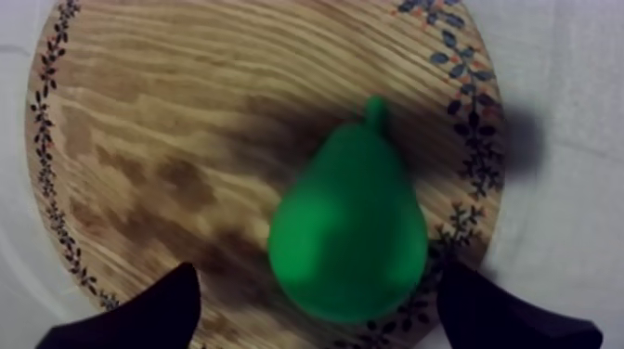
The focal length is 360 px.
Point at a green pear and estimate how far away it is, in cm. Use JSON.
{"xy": [349, 232], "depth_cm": 13.0}
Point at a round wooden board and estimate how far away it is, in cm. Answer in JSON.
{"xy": [167, 139], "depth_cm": 20.2}
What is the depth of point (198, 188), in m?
0.205
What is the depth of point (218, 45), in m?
0.181
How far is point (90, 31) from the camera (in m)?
0.193
